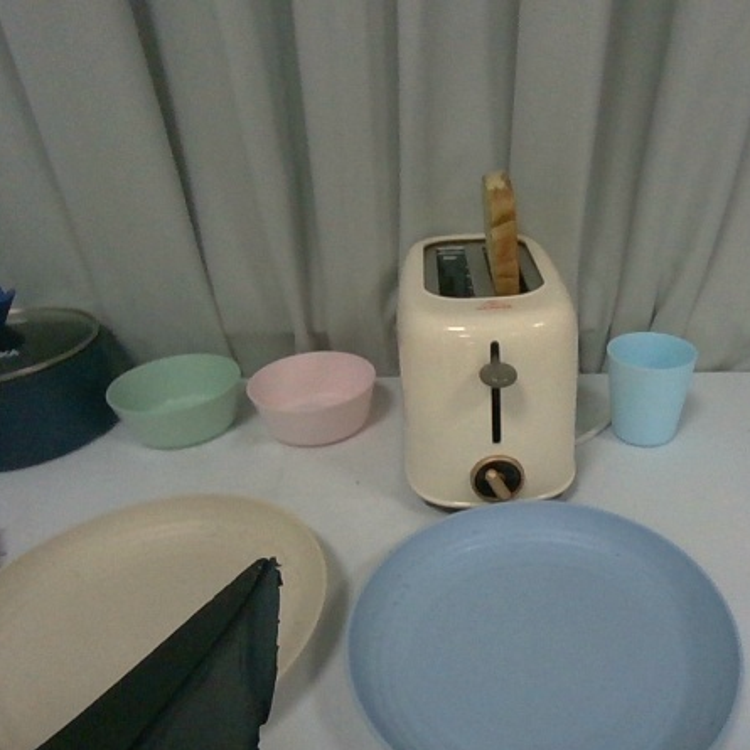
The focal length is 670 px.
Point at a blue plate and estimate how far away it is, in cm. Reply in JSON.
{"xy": [543, 649], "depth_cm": 40.5}
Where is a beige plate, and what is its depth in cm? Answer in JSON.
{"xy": [53, 631], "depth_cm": 42.3}
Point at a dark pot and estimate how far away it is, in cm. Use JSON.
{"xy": [19, 386], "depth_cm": 56.4}
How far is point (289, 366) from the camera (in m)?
0.680
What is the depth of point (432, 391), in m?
0.477
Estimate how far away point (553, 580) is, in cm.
45.5
